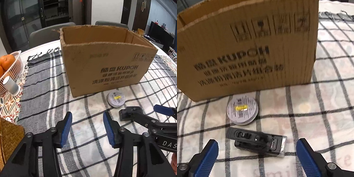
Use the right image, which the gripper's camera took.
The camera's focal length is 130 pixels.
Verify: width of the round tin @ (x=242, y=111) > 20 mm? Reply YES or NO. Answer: YES
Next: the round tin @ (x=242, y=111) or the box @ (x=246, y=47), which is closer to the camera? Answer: box
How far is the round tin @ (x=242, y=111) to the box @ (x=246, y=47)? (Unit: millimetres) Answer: 94
